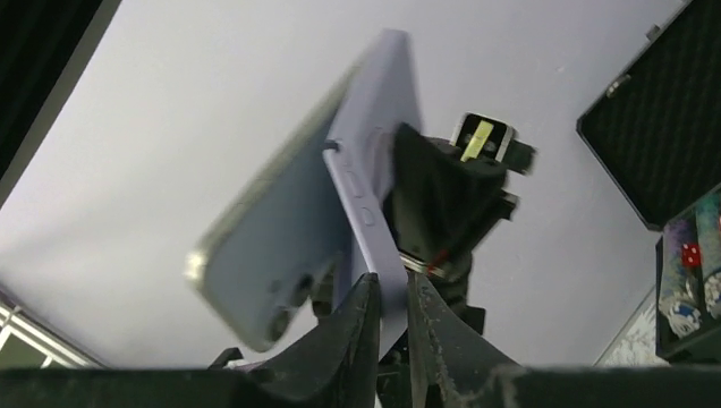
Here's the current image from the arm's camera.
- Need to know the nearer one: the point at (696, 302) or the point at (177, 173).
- the point at (696, 302)
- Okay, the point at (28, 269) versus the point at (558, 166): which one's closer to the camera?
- the point at (558, 166)
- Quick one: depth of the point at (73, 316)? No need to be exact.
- 0.87 m
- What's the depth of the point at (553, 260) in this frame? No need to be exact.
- 0.76 m
